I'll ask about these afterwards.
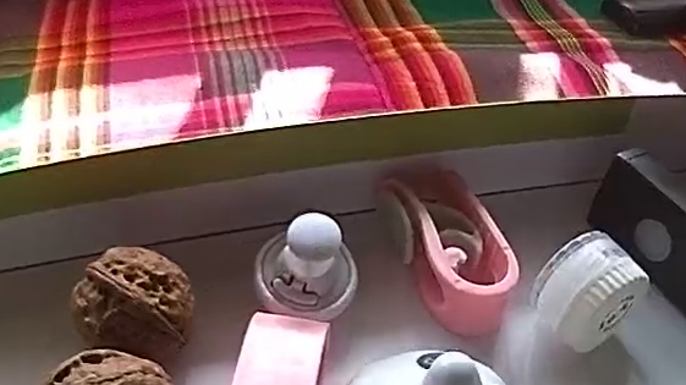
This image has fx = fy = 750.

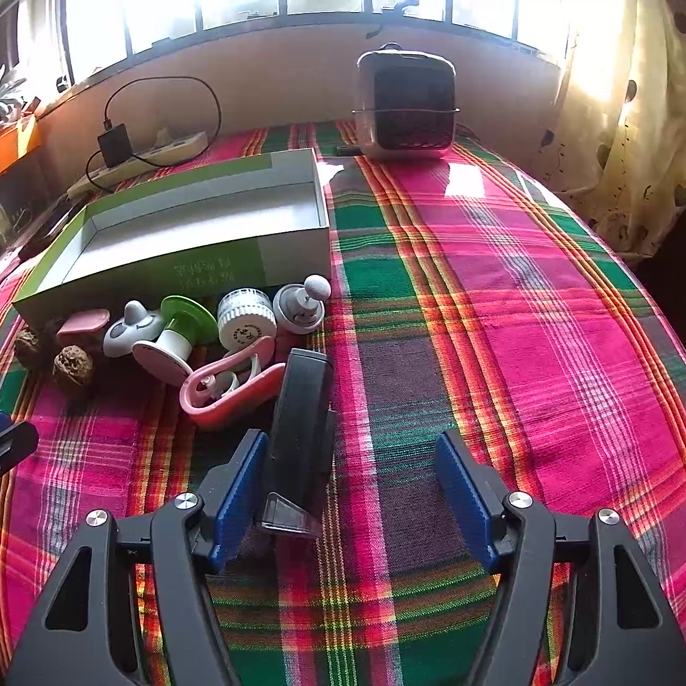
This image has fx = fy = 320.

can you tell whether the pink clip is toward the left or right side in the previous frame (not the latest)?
Right

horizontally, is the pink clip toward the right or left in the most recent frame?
Left

